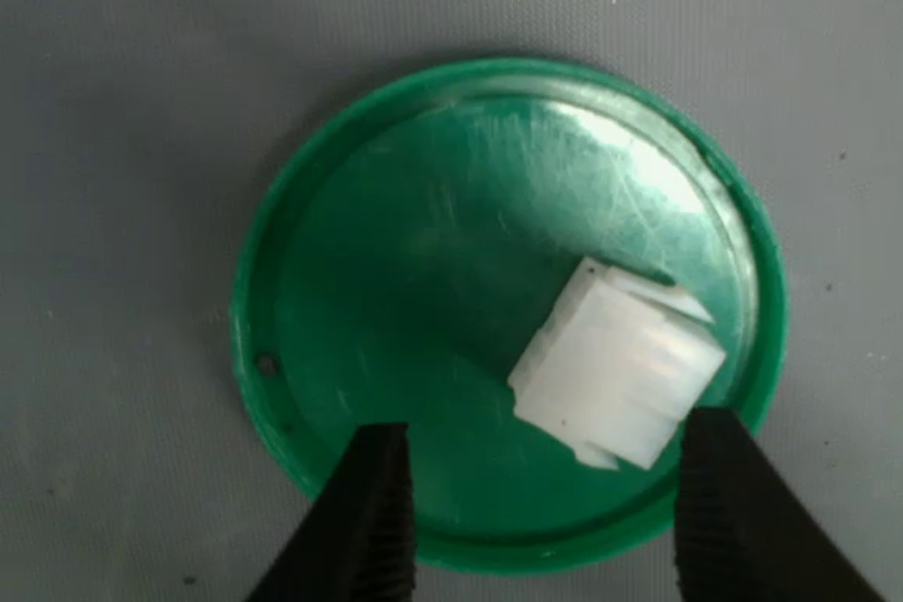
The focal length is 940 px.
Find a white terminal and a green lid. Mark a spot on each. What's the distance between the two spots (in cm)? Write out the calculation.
White terminal: pixel (621, 365), depth ~ 15.7 cm
Green lid: pixel (470, 259), depth ~ 15.3 cm
Difference across the image ~ 3.1 cm
Depth difference = 15.7 - 15.3 = 0.4 cm
Distance = sqrt(difference across the image**2 + depth difference**2) = sqrt(3.1**2 + 0.4**2) = 3.1 cm
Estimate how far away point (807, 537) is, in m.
0.087
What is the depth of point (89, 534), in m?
0.168
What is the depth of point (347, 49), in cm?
14.4
